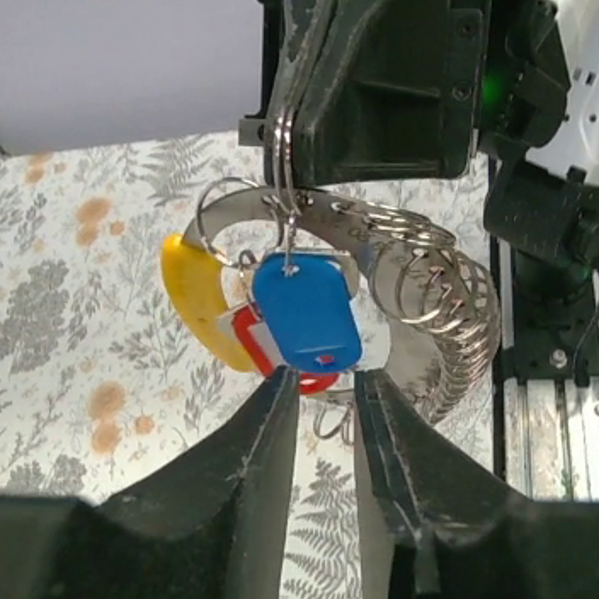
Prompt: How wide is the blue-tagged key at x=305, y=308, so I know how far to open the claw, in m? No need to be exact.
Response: Around 0.02 metres.

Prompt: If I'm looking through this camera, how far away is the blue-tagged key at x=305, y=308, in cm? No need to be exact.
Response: Around 14 centimetres.

